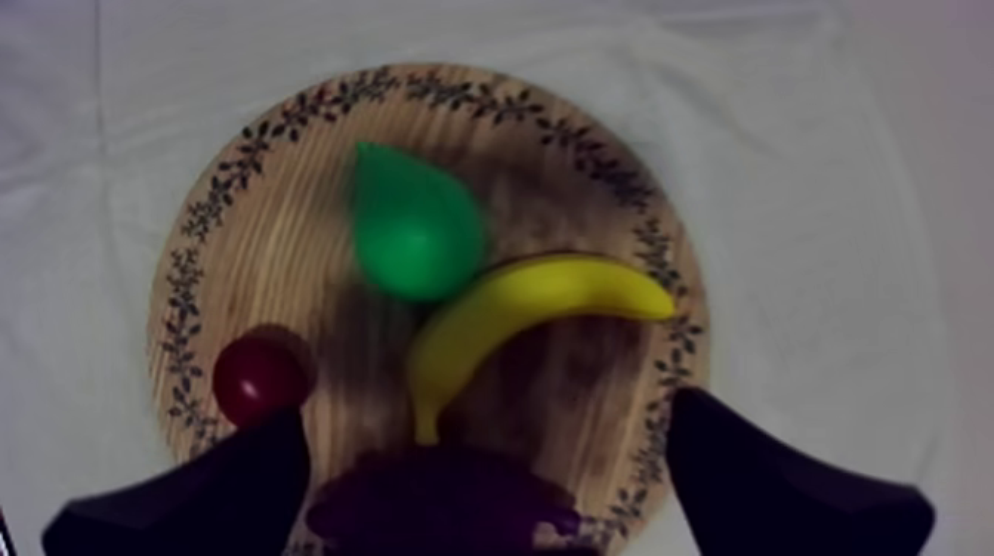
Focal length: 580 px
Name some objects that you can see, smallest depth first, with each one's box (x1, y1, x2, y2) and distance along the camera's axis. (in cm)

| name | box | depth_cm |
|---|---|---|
| red ball | [213, 337, 311, 427] | 24.1 |
| yellow banana | [407, 254, 674, 445] | 26.8 |
| round wooden board | [148, 65, 709, 553] | 28.2 |

